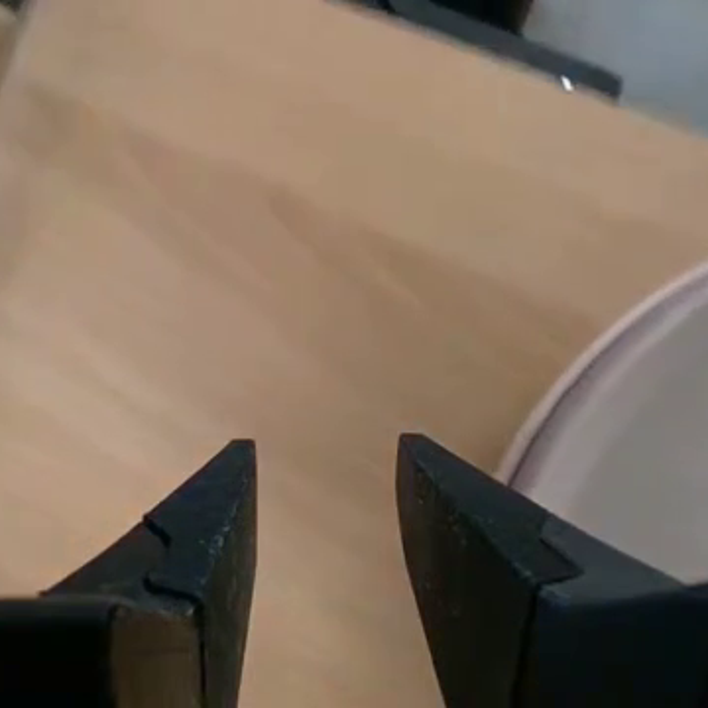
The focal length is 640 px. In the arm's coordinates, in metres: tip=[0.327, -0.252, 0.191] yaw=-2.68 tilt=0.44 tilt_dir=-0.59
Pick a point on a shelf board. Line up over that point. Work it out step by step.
Shelf board: at (219, 258)
Going straight down, the gripper lands at: (357, 434)
Offset right in the image ≈ -0.035 m
Offset up in the image ≈ 0.045 m
Image right, in the arm's axes = (cos(yaw), sin(yaw)) = (cos(-2.68), sin(-2.68)) = (-0.895, -0.445)
Image up, in the arm's axes = (-sin(yaw), cos(yaw)) = (0.445, -0.895)
Move = offset right * image right + offset up * image up = -0.035 * (-0.895, -0.445) + 0.045 * (0.445, -0.895) = (0.051, -0.025) m
Goal = tip + move = (0.327, -0.252) + (0.051, -0.025) = (0.378, -0.277) m
Distance to move = sqrt(0.051^2 + (-0.025)^2) = 0.057 m
Lined up before the move (within 0.02 m)? 0.057 >= 0.02, so no
